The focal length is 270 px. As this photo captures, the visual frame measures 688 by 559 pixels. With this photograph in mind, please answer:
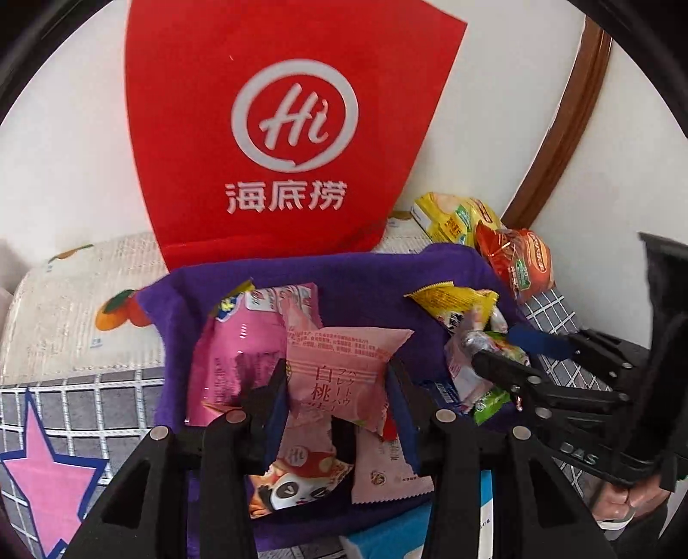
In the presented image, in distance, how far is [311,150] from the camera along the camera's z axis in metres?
0.165

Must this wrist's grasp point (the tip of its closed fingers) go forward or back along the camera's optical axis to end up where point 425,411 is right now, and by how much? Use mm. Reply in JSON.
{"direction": "back", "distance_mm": 53}

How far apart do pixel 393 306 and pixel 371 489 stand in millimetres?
170

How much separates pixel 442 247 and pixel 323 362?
0.821 feet

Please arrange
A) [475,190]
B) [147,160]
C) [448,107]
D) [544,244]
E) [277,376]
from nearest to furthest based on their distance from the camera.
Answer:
[277,376]
[147,160]
[448,107]
[544,244]
[475,190]

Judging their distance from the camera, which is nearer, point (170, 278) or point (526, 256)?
point (170, 278)

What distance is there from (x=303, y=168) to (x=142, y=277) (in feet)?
0.647

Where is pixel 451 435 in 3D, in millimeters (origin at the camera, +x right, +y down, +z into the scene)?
(32, 39, 63)

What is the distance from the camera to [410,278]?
272 millimetres

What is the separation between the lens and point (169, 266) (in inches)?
7.92

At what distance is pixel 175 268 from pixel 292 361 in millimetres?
169

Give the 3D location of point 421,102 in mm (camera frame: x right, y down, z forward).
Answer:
(62, -148, 153)

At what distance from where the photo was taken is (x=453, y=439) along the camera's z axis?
0.201 ft

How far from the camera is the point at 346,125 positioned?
0.156 meters

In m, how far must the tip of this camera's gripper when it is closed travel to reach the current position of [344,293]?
0.125

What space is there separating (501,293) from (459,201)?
0.514 feet

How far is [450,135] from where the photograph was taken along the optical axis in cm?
32.3

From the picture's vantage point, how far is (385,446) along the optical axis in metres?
0.148

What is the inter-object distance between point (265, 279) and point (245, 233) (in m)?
0.043

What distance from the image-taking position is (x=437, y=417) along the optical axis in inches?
2.83

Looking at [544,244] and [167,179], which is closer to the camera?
[167,179]

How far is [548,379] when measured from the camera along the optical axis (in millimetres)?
110

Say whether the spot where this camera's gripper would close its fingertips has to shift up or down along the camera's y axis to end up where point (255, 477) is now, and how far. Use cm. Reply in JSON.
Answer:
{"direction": "down", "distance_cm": 7.1}

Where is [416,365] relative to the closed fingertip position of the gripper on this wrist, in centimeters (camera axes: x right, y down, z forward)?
(6.8, 2.4, 9.2)

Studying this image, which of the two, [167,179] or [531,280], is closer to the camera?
[167,179]

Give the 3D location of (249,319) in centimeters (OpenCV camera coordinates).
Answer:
(-5.2, 1.2, 14.5)

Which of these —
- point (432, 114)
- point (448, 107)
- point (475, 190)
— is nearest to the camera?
point (432, 114)
